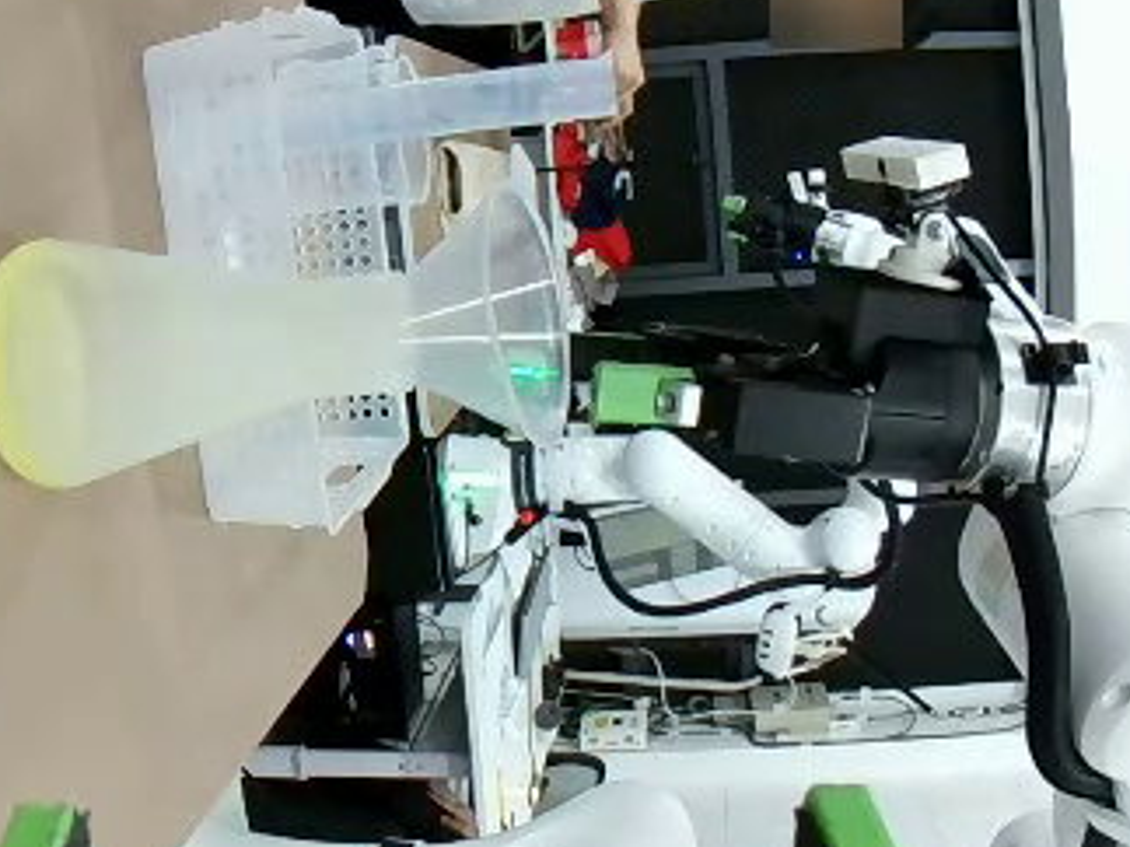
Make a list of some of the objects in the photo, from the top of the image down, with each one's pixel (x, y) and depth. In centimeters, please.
clear plastic funnel: [519, 96], 67.0 cm
white plastic basket: [232, 194], 64.7 cm

